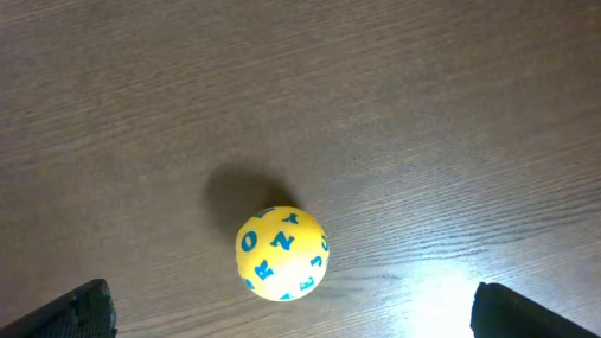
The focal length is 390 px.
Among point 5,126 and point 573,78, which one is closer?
point 5,126

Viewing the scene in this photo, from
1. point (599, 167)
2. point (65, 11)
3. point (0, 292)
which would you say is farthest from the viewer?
point (599, 167)

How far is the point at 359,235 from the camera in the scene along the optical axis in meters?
0.315

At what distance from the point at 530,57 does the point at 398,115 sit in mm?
117

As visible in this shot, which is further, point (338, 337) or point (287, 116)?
point (338, 337)

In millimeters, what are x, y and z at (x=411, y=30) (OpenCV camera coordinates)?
(86, -107, 295)

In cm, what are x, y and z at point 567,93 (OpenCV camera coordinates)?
(21.8, -6.2, 31.2)

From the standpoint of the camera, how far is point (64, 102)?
0.926 ft

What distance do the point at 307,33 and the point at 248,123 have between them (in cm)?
8.2

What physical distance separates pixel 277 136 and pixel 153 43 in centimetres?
11.5

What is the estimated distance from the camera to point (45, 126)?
0.284 meters

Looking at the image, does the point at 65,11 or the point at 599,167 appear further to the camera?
the point at 599,167

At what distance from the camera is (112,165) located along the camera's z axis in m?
0.292

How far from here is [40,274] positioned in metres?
0.299

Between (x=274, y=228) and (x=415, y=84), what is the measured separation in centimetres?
15.8

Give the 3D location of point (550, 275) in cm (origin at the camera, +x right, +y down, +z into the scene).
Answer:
(21.7, 9.2, 33.4)

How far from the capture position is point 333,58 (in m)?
0.293

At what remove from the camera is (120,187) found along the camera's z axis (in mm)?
294

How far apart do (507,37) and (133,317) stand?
37.4cm

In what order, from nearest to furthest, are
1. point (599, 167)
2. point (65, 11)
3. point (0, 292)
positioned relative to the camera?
point (65, 11), point (0, 292), point (599, 167)

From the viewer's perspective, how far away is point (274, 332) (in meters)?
0.321

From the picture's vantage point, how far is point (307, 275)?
0.827 feet

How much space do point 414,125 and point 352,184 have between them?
0.223 feet
